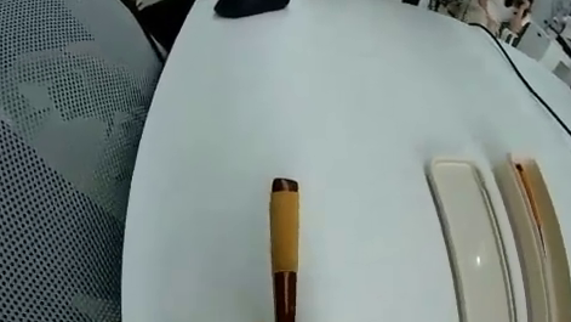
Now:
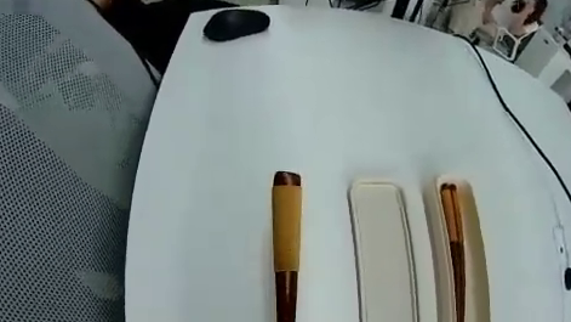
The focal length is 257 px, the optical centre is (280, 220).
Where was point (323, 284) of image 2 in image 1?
[420, 291]
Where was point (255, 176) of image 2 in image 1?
[309, 152]
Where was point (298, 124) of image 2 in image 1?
[349, 94]
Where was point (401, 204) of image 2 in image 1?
[480, 183]
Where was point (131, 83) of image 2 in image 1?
[134, 59]
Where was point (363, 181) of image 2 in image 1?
[439, 159]
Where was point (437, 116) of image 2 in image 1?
[480, 93]
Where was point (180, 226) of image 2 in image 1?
[205, 226]
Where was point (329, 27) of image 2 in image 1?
[350, 7]
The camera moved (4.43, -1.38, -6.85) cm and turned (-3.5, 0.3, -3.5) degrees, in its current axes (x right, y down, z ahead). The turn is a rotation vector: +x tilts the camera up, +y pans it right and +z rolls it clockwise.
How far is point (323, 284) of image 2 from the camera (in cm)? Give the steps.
Match in image 1: (420, 291)
Lens distortion: too large to triangulate
Depth by eye ≈ 20.2 cm
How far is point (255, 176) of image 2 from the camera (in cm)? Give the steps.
Match in image 1: (309, 152)
Lens distortion: small
With the camera's turn undone = (309, 152) rotated by (3.5, -0.3, 3.5) degrees = (313, 137)
Shift in x = 313 − 255 = 58 px
Pixels from centre = 313 − 280 = 33 px
Depth = (focal length × move right − pixels from centre × move ahead) / shift = (257 × 4.43 − 33 × (-6.85)) / 58 = (1138.51 − (-226.05)) / 58 = 1364.56 / 58 = 23.5 cm
